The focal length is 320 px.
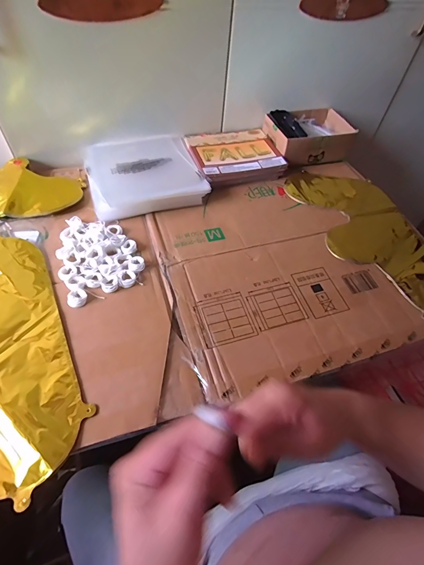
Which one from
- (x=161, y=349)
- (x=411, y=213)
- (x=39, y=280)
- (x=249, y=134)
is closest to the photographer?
(x=161, y=349)

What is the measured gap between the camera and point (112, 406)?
1.323 feet

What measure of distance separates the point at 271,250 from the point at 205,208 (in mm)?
161

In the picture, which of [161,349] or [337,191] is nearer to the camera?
[161,349]

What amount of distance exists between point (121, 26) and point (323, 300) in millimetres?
592

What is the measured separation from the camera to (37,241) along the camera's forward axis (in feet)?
1.830

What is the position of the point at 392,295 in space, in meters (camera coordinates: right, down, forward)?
(0.317, 0.023, 0.555)

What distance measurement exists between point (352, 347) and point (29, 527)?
105.2 centimetres

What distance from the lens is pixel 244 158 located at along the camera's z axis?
0.713 meters

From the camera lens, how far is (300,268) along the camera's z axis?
562mm

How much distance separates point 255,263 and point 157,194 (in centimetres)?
24.3

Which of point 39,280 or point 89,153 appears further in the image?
point 89,153

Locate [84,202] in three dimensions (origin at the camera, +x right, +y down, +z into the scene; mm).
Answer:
(-256, -161, 634)

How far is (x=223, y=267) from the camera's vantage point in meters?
0.550

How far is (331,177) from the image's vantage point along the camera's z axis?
29.83 inches

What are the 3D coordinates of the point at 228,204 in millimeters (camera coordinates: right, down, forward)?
(33, -160, 647)

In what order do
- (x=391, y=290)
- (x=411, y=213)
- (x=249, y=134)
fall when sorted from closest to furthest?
(x=391, y=290)
(x=249, y=134)
(x=411, y=213)

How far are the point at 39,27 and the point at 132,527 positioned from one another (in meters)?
0.703

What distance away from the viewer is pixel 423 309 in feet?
1.771

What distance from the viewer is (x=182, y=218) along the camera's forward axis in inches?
24.28

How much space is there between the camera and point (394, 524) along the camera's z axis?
0.257m

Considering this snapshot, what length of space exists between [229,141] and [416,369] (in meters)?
0.836

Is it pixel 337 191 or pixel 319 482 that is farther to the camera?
pixel 337 191
